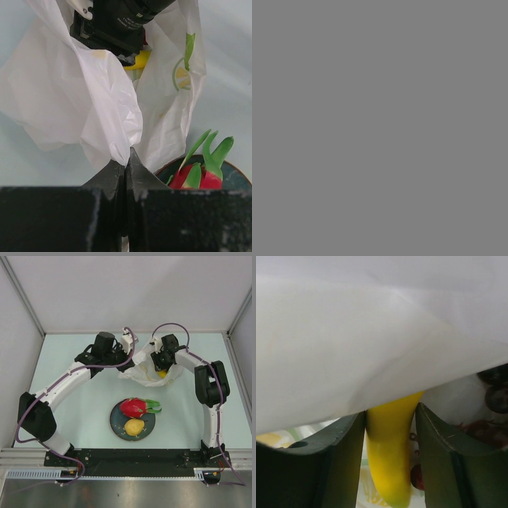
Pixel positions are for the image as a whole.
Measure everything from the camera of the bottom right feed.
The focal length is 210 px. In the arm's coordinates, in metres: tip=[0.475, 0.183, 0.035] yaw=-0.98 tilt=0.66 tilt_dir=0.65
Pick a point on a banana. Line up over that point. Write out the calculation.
Banana: pixel (389, 460)
Where the gripper would land: (388, 404)
Error right in the picture ≈ 0.001 m
Error up in the picture ≈ -0.034 m
Picture right, in the arm's axes = (cos(yaw), sin(yaw)) = (cos(-0.98), sin(-0.98)) = (0.557, -0.830)
Picture up, in the arm's axes = (-sin(yaw), cos(yaw)) = (0.830, 0.557)
Move = error right × picture right + error up × picture up = 0.001 × (0.557, -0.830) + (-0.034) × (0.830, 0.557) = (-0.028, -0.020) m
Goal = tip + move = (0.475, 0.183) + (-0.028, -0.020) = (0.447, 0.163) m
Length of the move = √((-0.028)² + (-0.020)²) = 0.034 m
Lined up before moving (within 0.02 m)? 0.034 ≥ 0.02, so no
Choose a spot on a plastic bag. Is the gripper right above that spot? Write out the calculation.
Plastic bag: pixel (353, 334)
Where the gripper would land: (388, 404)
Error right in the picture ≈ -0.016 m
Error up in the picture ≈ 0.049 m
Picture right, in the arm's axes = (cos(yaw), sin(yaw)) = (cos(-0.98), sin(-0.98)) = (0.557, -0.830)
Picture up, in the arm's axes = (-sin(yaw), cos(yaw)) = (0.830, 0.557)
Move = error right × picture right + error up × picture up = -0.016 × (0.557, -0.830) + 0.049 × (0.830, 0.557) = (0.032, 0.041) m
Goal = tip + move = (0.475, 0.183) + (0.032, 0.041) = (0.507, 0.224) m
Length of the move = √(0.032² + 0.041²) = 0.052 m
Lined up (within 0.02 m)? 0.052 ≥ 0.02, so no
